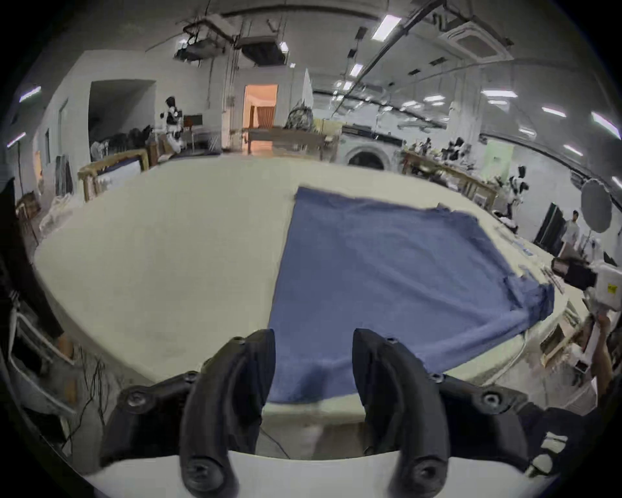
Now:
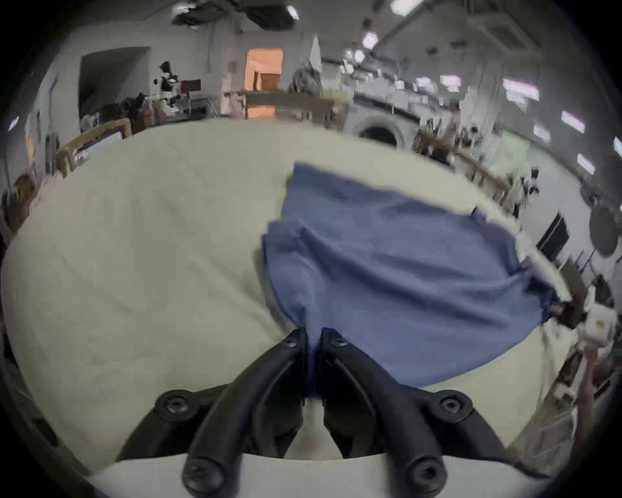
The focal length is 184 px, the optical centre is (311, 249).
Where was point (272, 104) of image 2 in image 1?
[271, 139]
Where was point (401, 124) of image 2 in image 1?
[387, 150]
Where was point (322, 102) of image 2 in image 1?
[315, 136]
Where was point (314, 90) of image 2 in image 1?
[307, 126]
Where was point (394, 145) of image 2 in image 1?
[381, 169]
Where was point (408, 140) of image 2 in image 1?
[393, 163]
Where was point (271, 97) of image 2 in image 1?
[271, 134]
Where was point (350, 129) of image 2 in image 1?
[341, 158]
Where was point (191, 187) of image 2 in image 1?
[234, 202]
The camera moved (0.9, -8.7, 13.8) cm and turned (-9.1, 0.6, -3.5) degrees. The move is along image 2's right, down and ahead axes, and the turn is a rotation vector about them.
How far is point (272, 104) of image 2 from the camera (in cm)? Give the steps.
Match in image 1: (271, 139)
Lens distortion: too large to triangulate
Depth by eye ≈ 118.5 cm
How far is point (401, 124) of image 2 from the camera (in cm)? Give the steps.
Match in image 1: (387, 150)
Lens distortion: too large to triangulate
Depth by eye ≈ 111.9 cm
